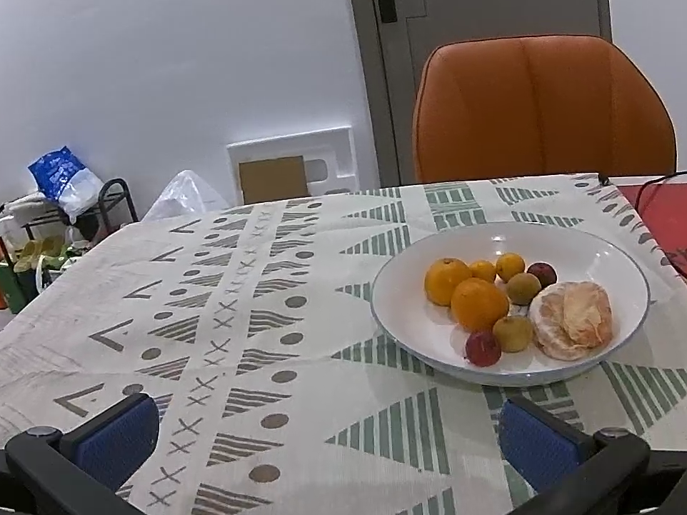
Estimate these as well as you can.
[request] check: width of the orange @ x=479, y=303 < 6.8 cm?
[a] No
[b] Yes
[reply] [b] Yes
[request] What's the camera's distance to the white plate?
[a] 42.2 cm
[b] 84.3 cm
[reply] [a] 42.2 cm
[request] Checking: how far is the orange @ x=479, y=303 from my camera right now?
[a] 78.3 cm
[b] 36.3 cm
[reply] [b] 36.3 cm
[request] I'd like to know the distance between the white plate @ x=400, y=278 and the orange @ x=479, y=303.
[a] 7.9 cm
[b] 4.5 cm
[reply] [a] 7.9 cm
